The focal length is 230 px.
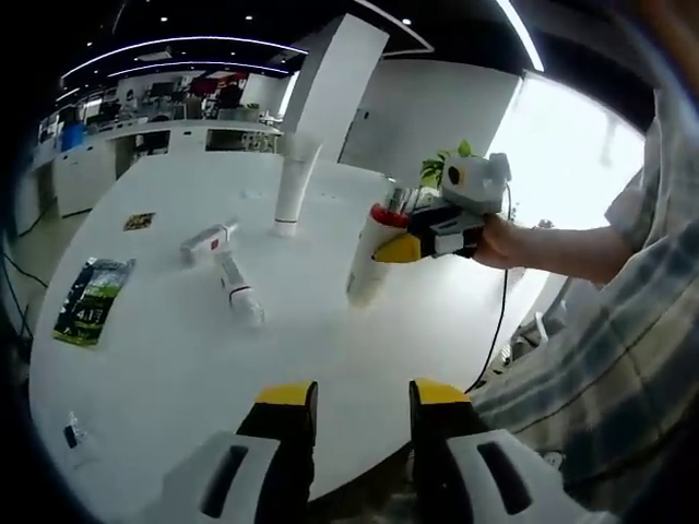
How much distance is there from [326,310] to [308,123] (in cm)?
271.3

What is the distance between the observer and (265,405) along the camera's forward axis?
0.080 metres

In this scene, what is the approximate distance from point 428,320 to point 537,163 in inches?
90.95

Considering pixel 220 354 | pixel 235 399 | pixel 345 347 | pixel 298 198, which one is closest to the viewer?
pixel 235 399

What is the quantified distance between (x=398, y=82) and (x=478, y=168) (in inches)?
136.89

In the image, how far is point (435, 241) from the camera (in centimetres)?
23.0

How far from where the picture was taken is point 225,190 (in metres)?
0.487

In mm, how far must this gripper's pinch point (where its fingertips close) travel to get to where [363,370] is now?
134

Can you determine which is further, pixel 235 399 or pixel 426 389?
pixel 235 399

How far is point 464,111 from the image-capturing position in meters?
1.914

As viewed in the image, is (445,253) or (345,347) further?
(345,347)

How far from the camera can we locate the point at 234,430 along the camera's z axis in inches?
5.65

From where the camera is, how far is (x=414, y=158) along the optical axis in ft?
8.315

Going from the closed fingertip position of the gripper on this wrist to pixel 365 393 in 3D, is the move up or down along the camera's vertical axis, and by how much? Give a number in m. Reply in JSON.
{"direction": "down", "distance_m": 0.074}

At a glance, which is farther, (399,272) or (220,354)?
(399,272)

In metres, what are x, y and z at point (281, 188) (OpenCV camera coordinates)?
(-0.131, -0.148, 0.352)

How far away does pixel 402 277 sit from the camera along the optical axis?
43.3cm

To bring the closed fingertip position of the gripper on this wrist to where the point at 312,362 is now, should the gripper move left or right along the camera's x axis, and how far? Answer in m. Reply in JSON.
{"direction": "left", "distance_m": 0.047}

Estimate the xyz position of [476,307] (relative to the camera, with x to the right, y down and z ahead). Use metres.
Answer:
(0.252, 0.067, 0.449)

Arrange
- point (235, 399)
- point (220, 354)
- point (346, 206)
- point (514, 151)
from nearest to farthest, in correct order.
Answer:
point (235, 399) < point (220, 354) < point (346, 206) < point (514, 151)

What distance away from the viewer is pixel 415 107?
233.8cm

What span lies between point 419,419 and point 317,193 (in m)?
0.662

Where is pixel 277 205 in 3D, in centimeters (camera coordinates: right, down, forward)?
(-14.2, -12.3, 37.1)

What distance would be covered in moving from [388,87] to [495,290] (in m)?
3.449

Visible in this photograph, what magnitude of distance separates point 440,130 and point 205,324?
2.881 metres

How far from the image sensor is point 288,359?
224 mm

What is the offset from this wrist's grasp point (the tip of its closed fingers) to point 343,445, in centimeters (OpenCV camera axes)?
(-1.2, 10.4, 4.4)
